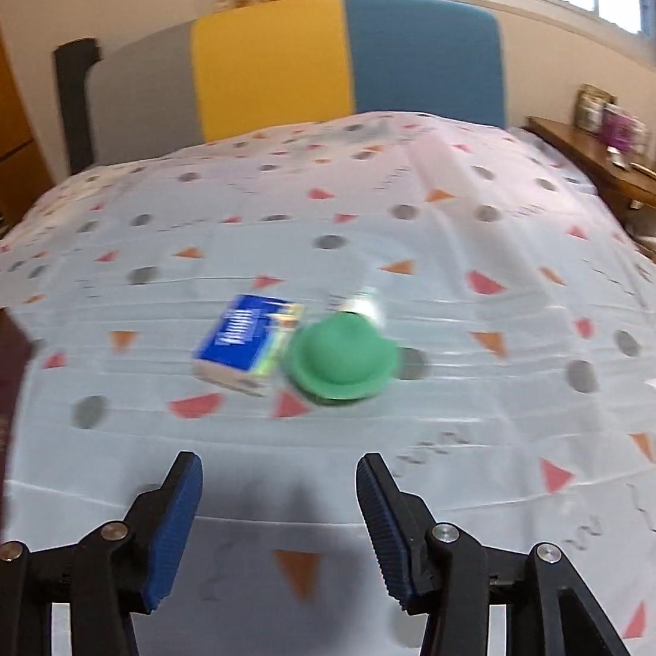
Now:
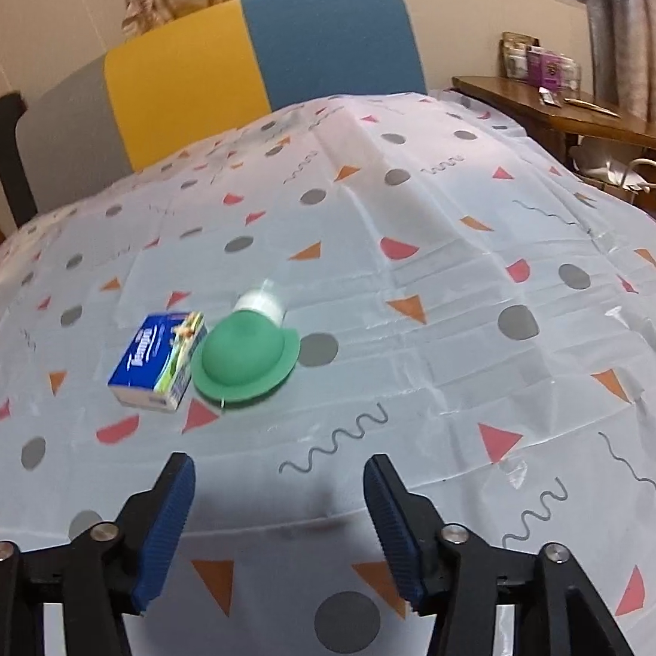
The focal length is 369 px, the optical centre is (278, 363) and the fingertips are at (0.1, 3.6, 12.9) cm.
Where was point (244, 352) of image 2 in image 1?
[352, 354]
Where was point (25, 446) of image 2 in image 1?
[80, 403]
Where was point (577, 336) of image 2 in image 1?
[623, 398]
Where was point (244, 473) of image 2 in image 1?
[332, 470]
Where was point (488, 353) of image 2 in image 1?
[553, 398]
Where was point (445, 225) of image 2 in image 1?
[528, 272]
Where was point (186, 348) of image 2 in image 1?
[287, 337]
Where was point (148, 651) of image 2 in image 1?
[212, 636]
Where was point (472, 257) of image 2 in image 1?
[548, 307]
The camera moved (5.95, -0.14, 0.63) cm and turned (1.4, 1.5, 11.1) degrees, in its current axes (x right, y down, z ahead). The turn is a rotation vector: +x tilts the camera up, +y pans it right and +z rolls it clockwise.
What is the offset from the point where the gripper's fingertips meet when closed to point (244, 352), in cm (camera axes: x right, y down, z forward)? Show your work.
In image 1: (352, 354)
Lens distortion: small
Corrected for the turn = (352, 354) rotated by (-1.4, -1.5, -11.1) degrees = (340, 350)
Parallax in x = 340 - 244 = 96 px
Pixels from centre = 340 - 278 = 62 px
Depth = (focal length · move right - pixels from centre · move ahead) / parallax = (369 · 5.95 - 62 · 0.63) / 96 = (2195.55 - 39.06) / 96 = 2156.49 / 96 = 22.5 cm
Right of the camera = (x - centre x) · depth / focal length = (244 - 278) · 22.5 / 369 = -2.1 cm
Down from the camera = (y - centre y) · depth / focal length = (352 - 363) · 22.5 / 369 = -0.7 cm
Offset = (right, down, depth) - fingertips = (-2.1, -0.7, 22.5) - (0.1, 3.6, 12.9) = (-2.2, -4.3, 9.6) cm
Is that point where the fingertips would close? no
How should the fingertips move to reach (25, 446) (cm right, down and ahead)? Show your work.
In image 1: (80, 403)
Lens distortion: too large to triangulate
Depth by eye ≈ 25.8 cm
Right of the camera ≈ -21.8 cm
Down from the camera ≈ 7.1 cm
Offset = (right, down, depth) - fingertips = (-21.8, 7.1, 25.8) - (0.1, 3.6, 12.9) = (-21.9, 3.5, 12.9) cm
Is that point where the fingertips would close? no
